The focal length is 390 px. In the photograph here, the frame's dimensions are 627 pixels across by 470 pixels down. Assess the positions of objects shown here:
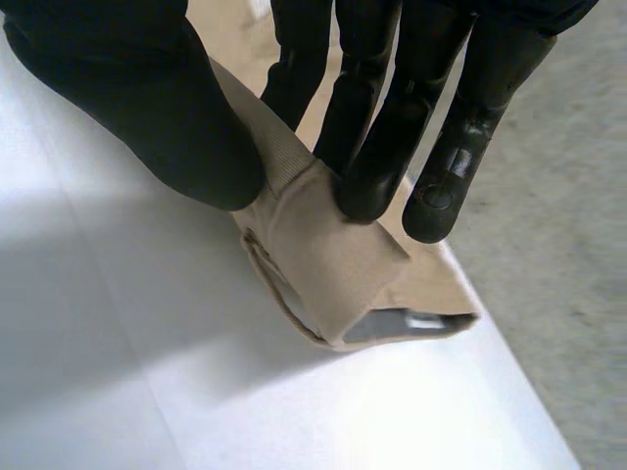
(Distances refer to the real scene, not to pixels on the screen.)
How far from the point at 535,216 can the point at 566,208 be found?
40mm

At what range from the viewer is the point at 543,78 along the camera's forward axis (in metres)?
0.53

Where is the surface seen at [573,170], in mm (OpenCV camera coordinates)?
(361, -84, 523)

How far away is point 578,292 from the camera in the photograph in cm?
53.7

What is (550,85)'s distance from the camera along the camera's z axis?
1.723 ft

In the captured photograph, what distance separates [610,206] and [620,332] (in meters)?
0.17

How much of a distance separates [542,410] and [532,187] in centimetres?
33.1

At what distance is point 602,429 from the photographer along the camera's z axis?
0.54 metres

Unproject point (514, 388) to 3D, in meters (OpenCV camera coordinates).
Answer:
(0.291, 0.222, 0.544)

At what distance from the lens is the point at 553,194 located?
0.54 metres

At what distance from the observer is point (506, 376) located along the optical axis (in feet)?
1.79

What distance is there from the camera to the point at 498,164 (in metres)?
0.57

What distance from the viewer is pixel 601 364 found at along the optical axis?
53.4cm

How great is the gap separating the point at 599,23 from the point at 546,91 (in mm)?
94
